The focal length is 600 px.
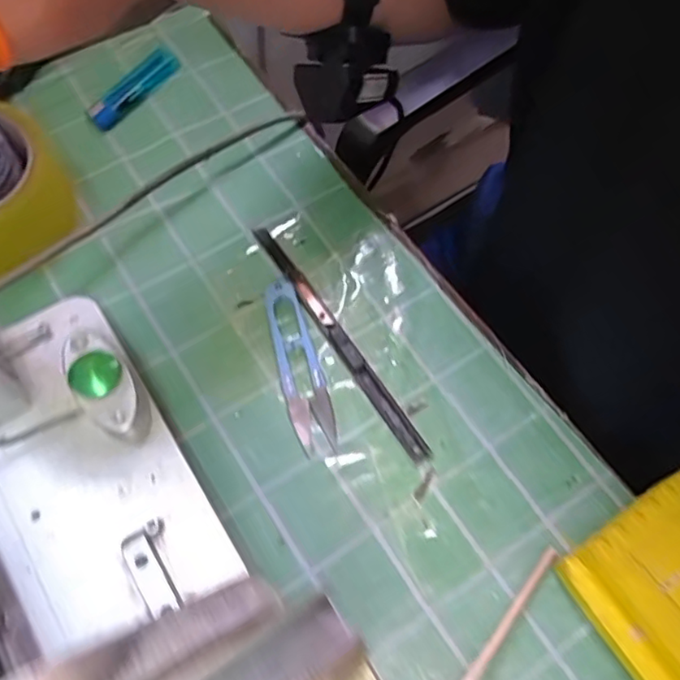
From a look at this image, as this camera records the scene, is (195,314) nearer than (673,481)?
No

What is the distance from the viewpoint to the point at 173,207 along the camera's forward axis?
38.7 cm

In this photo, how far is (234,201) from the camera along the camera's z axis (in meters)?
0.391

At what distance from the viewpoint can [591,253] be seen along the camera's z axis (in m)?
0.450

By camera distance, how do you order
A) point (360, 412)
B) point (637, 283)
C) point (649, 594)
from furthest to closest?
point (637, 283)
point (360, 412)
point (649, 594)

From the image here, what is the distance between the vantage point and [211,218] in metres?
0.384

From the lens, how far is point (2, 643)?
255mm

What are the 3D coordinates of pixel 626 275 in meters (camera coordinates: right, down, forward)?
(0.211, -0.047, 0.438)

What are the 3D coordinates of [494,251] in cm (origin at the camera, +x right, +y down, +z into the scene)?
(12.1, -7.0, 46.9)

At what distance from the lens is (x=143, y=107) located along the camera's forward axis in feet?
1.383

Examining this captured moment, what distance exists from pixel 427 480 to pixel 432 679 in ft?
0.305

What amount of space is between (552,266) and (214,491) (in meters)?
0.303

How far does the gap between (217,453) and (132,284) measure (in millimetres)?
119

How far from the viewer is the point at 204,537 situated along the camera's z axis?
27.9 centimetres

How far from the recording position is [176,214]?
15.18 inches

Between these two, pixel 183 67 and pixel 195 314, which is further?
pixel 183 67

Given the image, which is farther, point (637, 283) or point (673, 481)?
point (637, 283)

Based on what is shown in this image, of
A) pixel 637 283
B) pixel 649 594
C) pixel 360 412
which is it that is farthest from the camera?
pixel 637 283

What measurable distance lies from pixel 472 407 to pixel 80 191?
0.930ft

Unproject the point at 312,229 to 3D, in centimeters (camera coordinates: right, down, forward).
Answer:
(-1.8, -7.1, 38.2)

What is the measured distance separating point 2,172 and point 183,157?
11.4 centimetres

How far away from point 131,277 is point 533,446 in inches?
10.00

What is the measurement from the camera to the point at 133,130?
413mm
